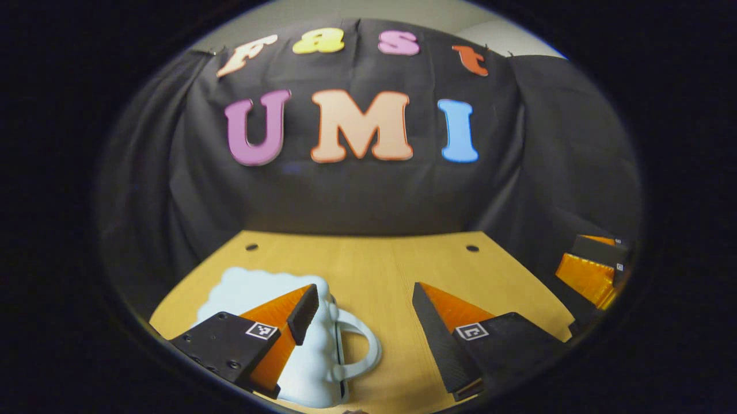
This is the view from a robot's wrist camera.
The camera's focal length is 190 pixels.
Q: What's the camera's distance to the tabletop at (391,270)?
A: 47.6 centimeters
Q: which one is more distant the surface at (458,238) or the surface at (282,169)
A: the surface at (458,238)
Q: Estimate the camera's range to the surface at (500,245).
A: 71.7 centimeters
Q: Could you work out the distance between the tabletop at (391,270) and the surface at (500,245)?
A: 63.2 centimeters
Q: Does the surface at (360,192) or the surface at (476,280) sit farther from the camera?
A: the surface at (360,192)
